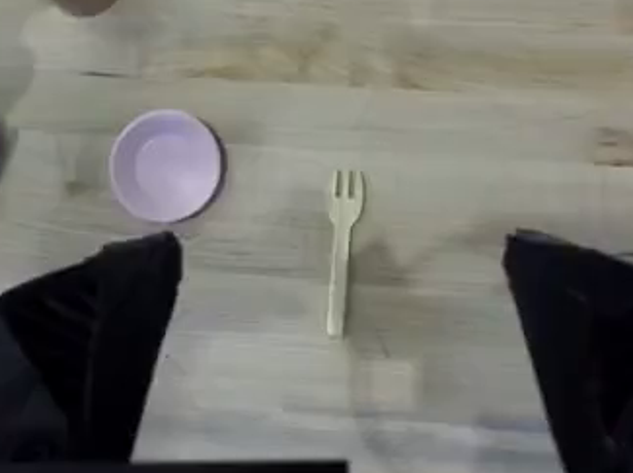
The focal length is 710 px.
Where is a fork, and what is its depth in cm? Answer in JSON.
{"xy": [339, 252], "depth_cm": 48.8}
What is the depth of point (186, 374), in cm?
49.1
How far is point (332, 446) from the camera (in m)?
0.477
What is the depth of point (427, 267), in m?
0.483
